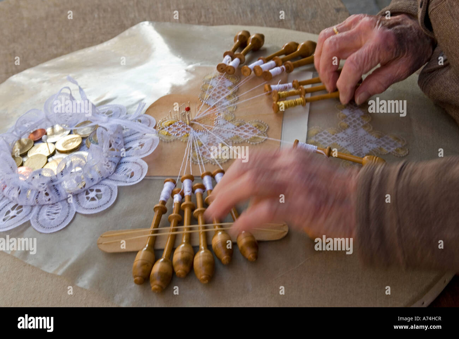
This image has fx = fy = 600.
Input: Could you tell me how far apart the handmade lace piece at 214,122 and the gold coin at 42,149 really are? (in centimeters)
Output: 16 centimeters
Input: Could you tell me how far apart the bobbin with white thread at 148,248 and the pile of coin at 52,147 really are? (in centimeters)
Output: 16 centimeters
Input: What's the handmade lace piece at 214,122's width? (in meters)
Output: 0.10 meters
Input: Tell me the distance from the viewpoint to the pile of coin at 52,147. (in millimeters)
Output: 555 millimeters
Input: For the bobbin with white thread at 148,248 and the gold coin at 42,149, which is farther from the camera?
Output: the gold coin
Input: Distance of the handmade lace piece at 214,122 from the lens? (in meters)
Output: 0.58 meters
